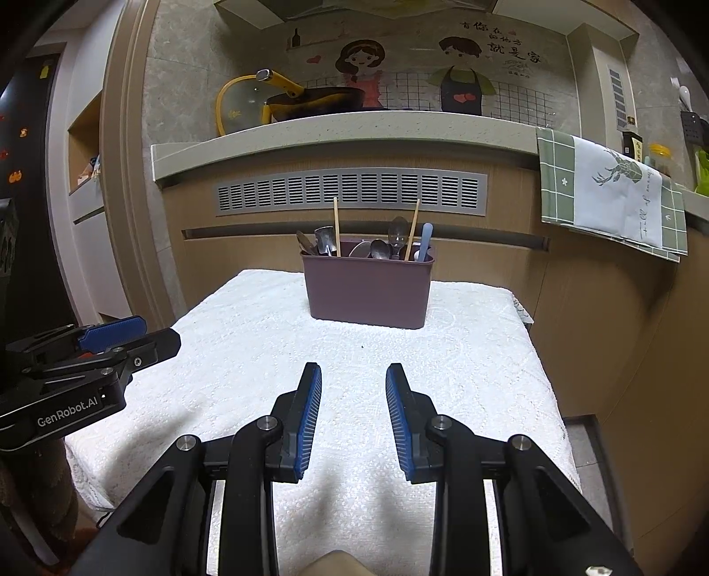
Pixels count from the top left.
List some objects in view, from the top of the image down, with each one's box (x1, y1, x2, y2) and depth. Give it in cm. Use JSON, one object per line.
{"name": "metal spoon", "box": [388, 216, 409, 260], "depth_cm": 39.9}
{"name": "blue handled utensil", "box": [417, 222, 433, 262], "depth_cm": 38.0}
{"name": "purple plastic bin", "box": [301, 239, 435, 329], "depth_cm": 37.8}
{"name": "metal spoon", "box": [370, 239, 391, 259], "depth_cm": 40.8}
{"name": "metal spoon", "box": [349, 241, 371, 258], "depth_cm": 42.0}

